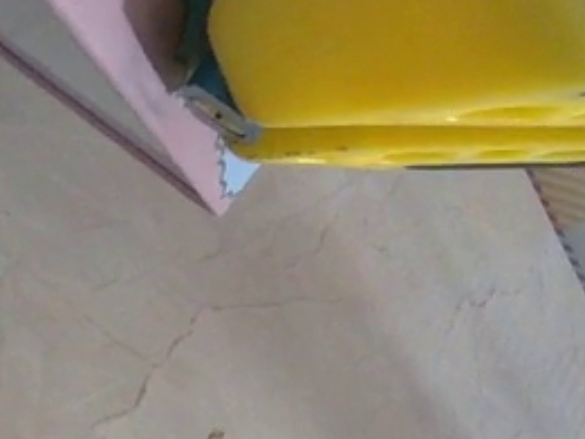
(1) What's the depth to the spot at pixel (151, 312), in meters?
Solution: 0.254
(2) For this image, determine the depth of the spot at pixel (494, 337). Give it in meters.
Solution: 0.468
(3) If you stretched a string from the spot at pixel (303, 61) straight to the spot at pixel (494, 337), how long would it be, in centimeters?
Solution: 39.1
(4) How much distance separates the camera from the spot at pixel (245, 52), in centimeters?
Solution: 10.0
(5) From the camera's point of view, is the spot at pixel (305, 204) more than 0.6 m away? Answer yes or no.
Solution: no
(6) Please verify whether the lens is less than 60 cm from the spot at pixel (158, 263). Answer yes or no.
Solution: yes
